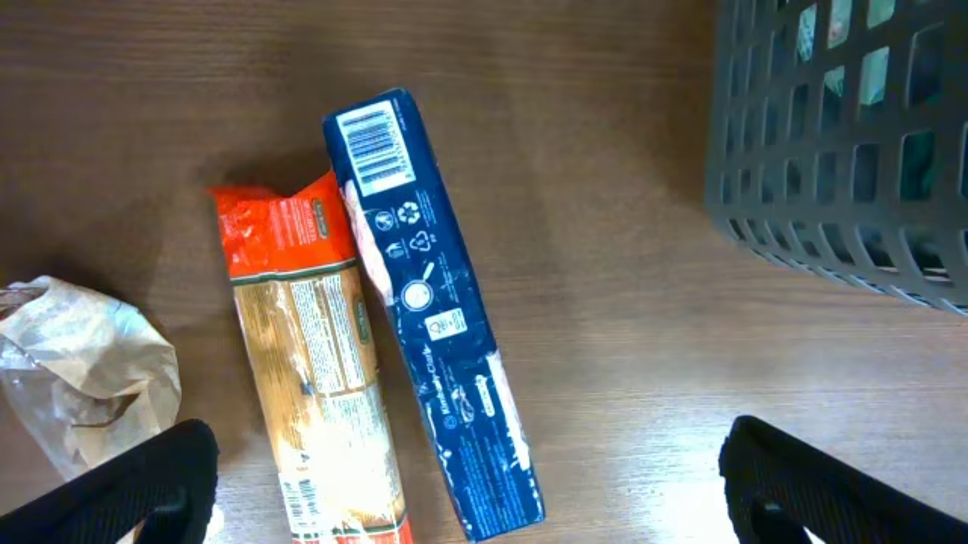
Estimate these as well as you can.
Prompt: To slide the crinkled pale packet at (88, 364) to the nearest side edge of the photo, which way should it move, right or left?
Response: Left.

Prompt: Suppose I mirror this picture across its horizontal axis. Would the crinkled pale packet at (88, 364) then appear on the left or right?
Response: Left.

